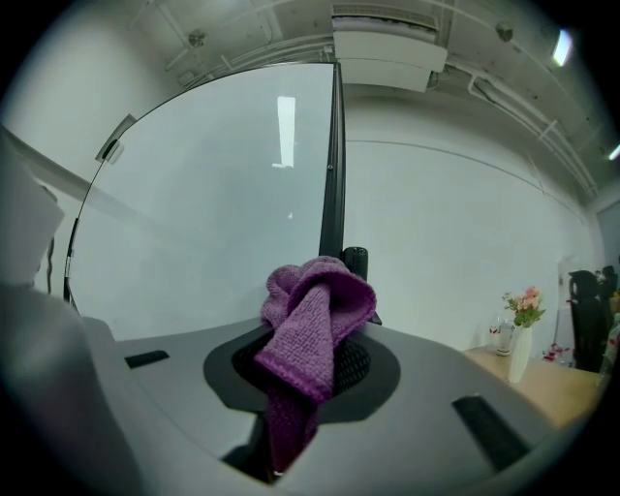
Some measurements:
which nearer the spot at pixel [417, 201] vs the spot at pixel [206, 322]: The spot at pixel [206, 322]
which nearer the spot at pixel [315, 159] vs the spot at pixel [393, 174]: The spot at pixel [315, 159]
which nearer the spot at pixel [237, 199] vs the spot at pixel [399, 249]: The spot at pixel [237, 199]
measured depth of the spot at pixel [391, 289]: 70.4 centimeters
